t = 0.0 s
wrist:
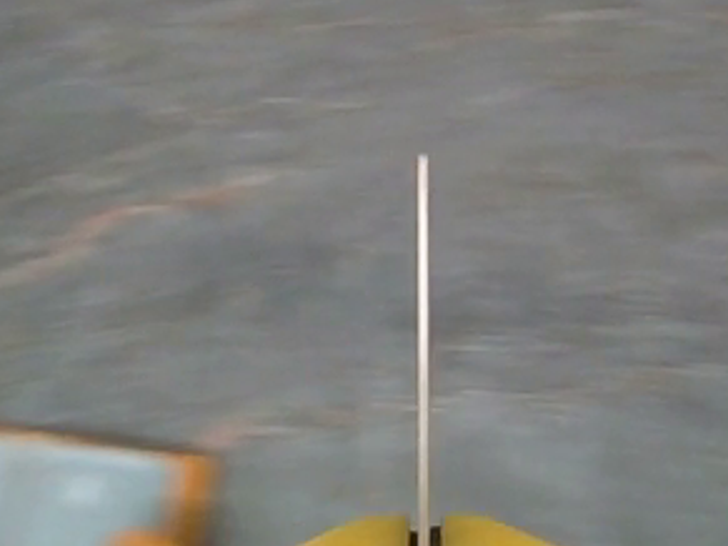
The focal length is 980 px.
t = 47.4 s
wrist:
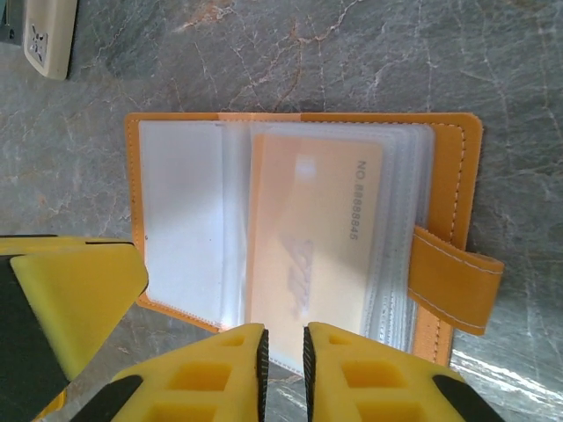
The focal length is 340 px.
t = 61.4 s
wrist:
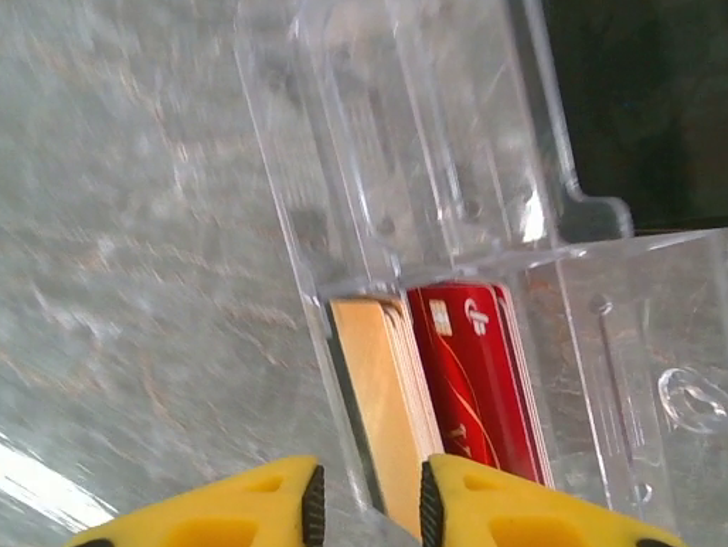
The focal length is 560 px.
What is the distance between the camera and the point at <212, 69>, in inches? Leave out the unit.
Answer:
8.2
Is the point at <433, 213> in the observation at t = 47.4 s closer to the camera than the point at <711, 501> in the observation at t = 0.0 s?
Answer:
Yes.
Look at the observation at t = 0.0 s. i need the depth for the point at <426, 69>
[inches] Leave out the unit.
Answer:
15.6
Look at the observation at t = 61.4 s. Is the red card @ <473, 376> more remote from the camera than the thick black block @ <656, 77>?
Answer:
Yes.
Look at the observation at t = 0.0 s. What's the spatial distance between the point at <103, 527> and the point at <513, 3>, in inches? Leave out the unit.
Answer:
10.0
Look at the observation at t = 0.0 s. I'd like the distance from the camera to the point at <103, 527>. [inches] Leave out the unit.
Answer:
14.2
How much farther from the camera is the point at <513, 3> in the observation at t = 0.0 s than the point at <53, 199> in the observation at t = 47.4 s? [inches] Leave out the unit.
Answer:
4.6
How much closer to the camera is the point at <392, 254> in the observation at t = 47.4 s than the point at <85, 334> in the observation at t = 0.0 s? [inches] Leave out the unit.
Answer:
11.7
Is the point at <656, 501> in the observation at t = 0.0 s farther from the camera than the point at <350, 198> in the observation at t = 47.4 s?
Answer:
Yes.
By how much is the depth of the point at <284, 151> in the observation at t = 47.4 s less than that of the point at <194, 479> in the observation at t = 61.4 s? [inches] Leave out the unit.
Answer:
3.8
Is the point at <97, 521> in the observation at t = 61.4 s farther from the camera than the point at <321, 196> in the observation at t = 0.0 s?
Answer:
No.
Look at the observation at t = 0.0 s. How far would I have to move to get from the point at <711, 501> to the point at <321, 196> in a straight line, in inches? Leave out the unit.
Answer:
7.2
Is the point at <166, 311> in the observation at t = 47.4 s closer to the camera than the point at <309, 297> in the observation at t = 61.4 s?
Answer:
Yes.
